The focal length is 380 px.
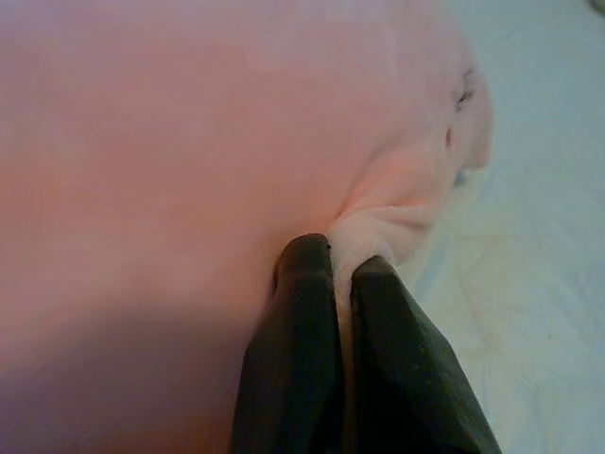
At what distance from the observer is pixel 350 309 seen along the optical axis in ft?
0.24

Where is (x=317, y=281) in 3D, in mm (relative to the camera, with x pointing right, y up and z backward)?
(2, -11, -71)

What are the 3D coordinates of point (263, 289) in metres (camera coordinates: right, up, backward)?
(-0.010, -0.016, -0.090)

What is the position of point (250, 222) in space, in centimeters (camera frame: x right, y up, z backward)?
(-1.4, 0.0, -9.8)

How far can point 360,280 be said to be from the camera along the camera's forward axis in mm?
76

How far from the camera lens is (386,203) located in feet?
0.37

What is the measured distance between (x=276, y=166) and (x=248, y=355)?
0.183 ft

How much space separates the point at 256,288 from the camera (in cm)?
9.0

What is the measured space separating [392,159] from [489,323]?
189 mm

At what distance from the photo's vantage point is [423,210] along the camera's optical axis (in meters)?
0.12

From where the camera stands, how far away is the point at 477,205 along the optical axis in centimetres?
30.2

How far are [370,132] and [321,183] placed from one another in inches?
1.03

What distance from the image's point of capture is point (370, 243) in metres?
0.09

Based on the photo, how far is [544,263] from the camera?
29.4 centimetres

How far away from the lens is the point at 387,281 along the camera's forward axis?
0.07 m

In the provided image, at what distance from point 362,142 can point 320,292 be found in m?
0.07
